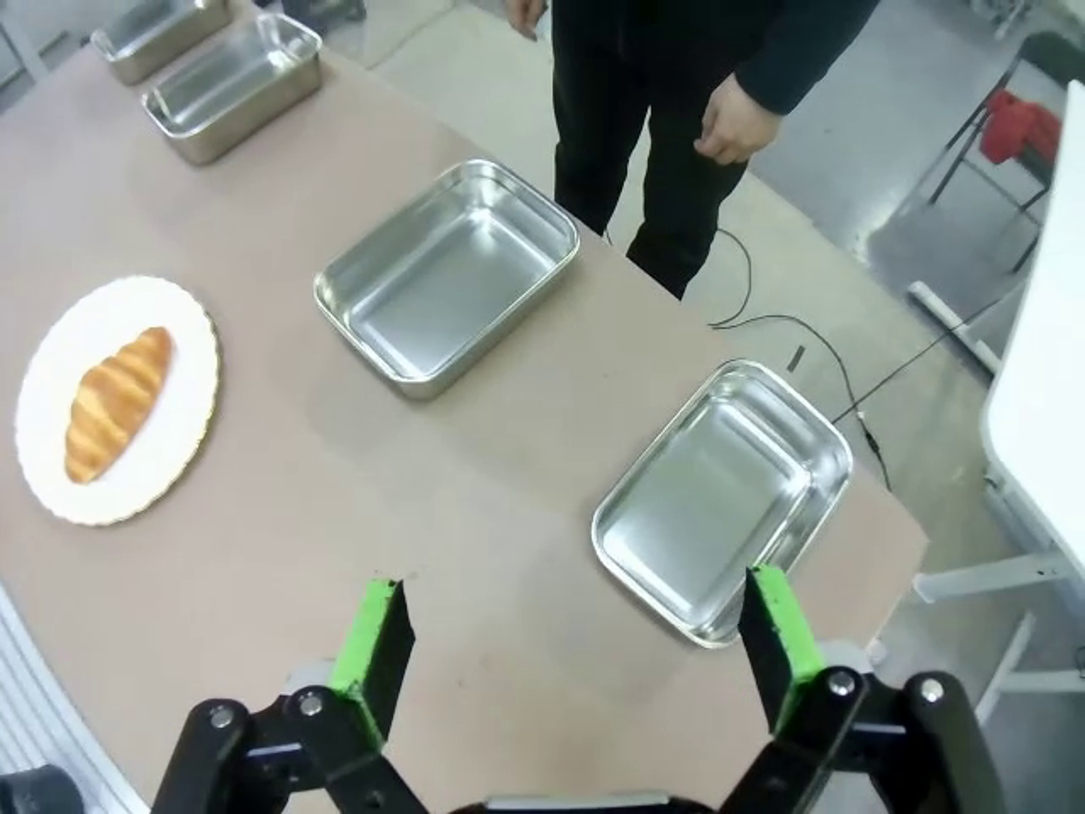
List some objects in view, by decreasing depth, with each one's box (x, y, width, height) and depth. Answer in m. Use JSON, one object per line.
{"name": "red cloth", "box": [980, 90, 81, 74], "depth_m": 1.344}
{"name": "rectangular metal tray", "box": [90, 0, 142, 85], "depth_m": 0.594}
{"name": "rectangular metal tray", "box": [142, 14, 180, 150], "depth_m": 0.552}
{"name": "white table", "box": [914, 81, 171, 638], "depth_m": 0.510}
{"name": "rectangular metal tray", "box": [314, 159, 266, 240], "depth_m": 0.493}
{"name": "rectangular metal tray", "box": [592, 360, 261, 288], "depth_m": 0.455}
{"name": "white plate", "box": [15, 276, 204, 250], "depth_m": 0.453}
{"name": "croissant", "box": [64, 327, 109, 156], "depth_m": 0.397}

